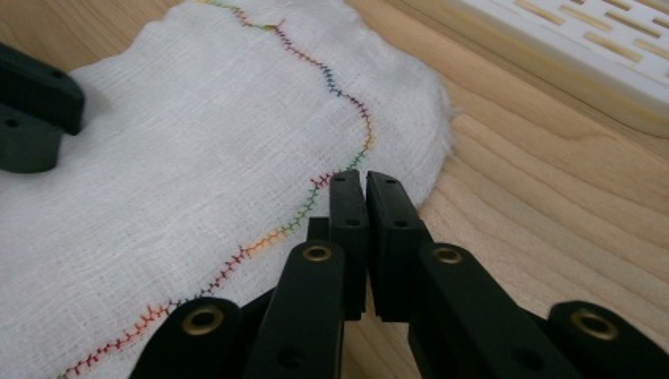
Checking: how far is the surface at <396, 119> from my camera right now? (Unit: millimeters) 116 mm
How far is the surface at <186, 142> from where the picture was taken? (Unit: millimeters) 117 mm
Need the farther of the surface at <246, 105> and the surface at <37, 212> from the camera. The surface at <246, 105>
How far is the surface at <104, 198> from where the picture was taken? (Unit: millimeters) 105 mm
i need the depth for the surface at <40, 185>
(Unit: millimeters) 120 mm
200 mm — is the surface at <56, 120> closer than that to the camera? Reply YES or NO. YES
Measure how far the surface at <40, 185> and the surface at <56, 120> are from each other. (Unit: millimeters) 25 mm
